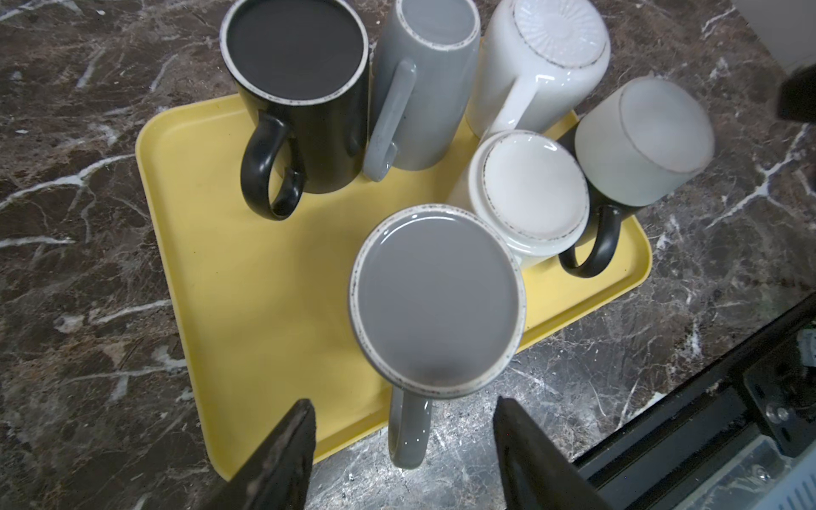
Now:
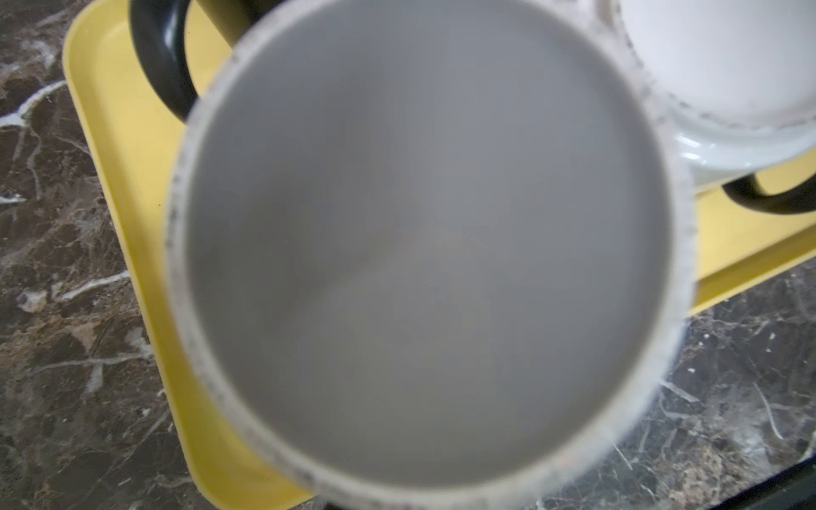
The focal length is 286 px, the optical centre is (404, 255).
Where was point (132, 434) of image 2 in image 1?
[149, 435]
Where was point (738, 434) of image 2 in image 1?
[581, 414]
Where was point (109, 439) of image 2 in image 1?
[127, 440]
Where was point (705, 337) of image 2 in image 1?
[561, 352]
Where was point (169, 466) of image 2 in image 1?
[180, 460]
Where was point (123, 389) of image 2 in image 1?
[145, 397]
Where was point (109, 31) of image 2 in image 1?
[168, 129]
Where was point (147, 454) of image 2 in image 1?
[160, 451]
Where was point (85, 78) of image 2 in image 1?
[148, 159]
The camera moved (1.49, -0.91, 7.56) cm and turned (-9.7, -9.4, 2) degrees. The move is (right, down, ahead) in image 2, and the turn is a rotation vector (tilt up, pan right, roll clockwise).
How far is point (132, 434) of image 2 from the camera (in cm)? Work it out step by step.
Same point in image 1: (149, 435)
Lens distortion: small, but non-square pixels can throw off triangulation
Estimated depth: about 15.1 cm
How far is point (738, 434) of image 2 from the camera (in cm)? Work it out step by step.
Same point in image 1: (581, 414)
Lens distortion: small, but non-square pixels can throw off triangulation
Estimated depth: about 14.4 cm
